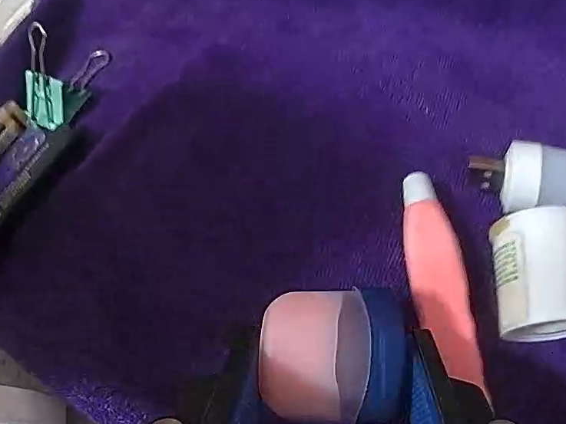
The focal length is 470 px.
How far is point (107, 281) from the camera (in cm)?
16.3
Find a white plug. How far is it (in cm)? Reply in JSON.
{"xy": [538, 172], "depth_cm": 12.9}
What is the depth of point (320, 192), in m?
0.164
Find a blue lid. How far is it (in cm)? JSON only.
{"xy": [383, 357], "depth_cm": 10.7}
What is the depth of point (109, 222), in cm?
17.5
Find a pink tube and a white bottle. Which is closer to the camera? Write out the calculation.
Pink tube: at (438, 269), depth ~ 13.3 cm
White bottle: at (546, 277), depth ~ 11.1 cm
Compare the depths: 11.1 < 13.3
Closer: white bottle
